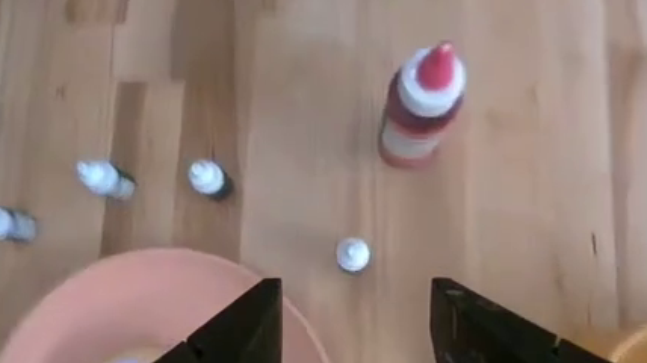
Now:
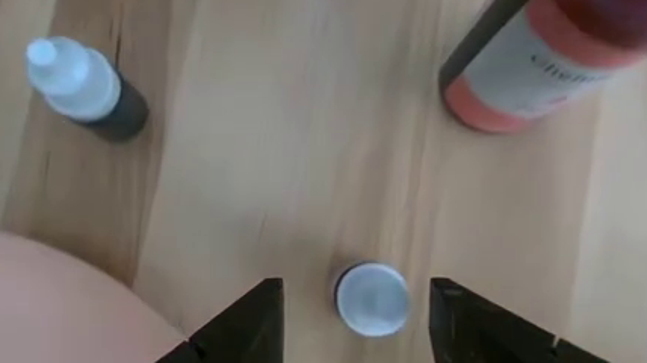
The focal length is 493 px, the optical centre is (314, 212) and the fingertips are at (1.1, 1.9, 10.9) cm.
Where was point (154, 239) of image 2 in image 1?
[246, 245]
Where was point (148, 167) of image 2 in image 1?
[238, 210]
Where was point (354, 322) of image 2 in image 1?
[345, 264]
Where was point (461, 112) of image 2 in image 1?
[390, 159]
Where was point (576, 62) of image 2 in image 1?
[421, 132]
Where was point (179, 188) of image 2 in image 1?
[254, 219]
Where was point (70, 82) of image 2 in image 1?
[206, 178]
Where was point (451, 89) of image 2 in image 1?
[381, 148]
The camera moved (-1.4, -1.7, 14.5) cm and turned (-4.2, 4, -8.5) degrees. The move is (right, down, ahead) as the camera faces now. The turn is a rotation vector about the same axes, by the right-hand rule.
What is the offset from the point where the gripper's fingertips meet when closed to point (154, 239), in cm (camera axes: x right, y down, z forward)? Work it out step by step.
Match in image 1: (246, 245)
Lens distortion: small
Corrected for the turn = (246, 245) rotated by (4.2, -4, 8.5) degrees = (209, 196)
Disparity in x = 209 − 154 = 55 px
Pixels from centre = 209 − 314 = -105 px
Depth = (focal length × move right − pixels from centre × move ahead) ÷ disparity = (493 × (-1.4) − (-105) × 14.5) ÷ 55 = (-690.2 − (-1522.5)) ÷ 55 = 832.3 ÷ 55 = 15.1 cm
Right of the camera = (x − centre x) × depth ÷ focal length = (154 − 314) × 15.1 ÷ 493 = -4.9 cm
Down from the camera = (y − centre y) × depth ÷ focal length = (239 − 212) × 15.1 ÷ 493 = 0.8 cm
Offset = (right, down, depth) − fingertips = (-4.9, 0.8, 15.1) − (1.1, 1.9, 10.9) = (-6.0, -1.1, 4.2) cm
Between the fingers? no
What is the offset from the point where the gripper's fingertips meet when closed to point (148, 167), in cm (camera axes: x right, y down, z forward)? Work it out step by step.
Match in image 1: (238, 210)
Lens distortion: small
Corrected for the turn = (238, 210) rotated by (4.2, -4, 8.5) degrees = (206, 160)
Disparity in x = 206 − 148 = 58 px
Pixels from centre = 206 − 314 = -108 px
Depth = (focal length × move right − pixels from centre × move ahead) ÷ disparity = (493 × (-1.4) − (-108) × 14.5) ÷ 58 = (-690.2 − (-1566)) ÷ 58 = 875.8 ÷ 58 = 15.1 cm
Right of the camera = (x − centre x) × depth ÷ focal length = (148 − 314) × 15.1 ÷ 493 = -5.1 cm
Down from the camera = (y − centre y) × depth ÷ focal length = (167 − 212) × 15.1 ÷ 493 = -1.4 cm
Offset = (right, down, depth) − fingertips = (-5.1, -1.4, 15.1) − (1.1, 1.9, 10.9) = (-6.2, -3.3, 4.2) cm
Between the fingers? no
